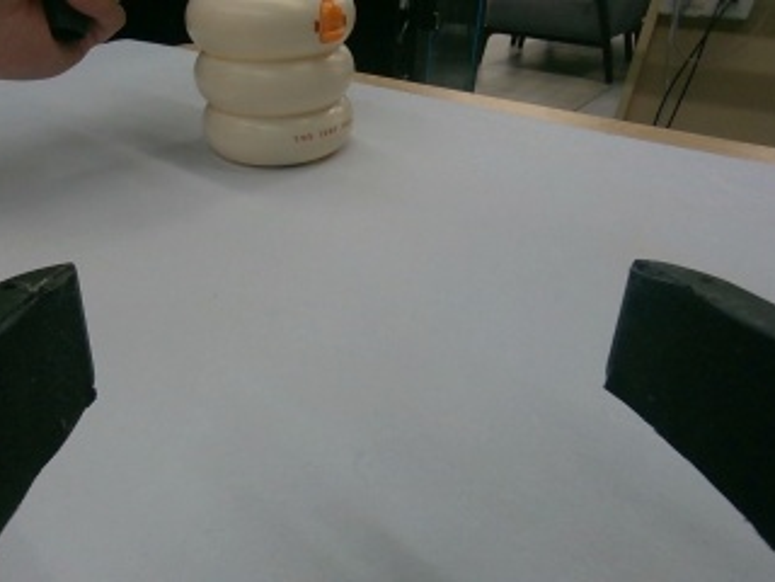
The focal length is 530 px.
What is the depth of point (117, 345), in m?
0.209
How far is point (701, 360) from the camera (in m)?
0.075
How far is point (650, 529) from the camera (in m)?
0.141
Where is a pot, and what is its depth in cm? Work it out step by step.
Position in the image: (277, 83)
Opposite edges: (197, 83), (349, 83)
Apparent span = 349 - 197 = 152 px
True span ≈ 9.5 cm
Distance = focal length * true span / apparent span = 530 * 9.5 / 152 = 33.1 cm
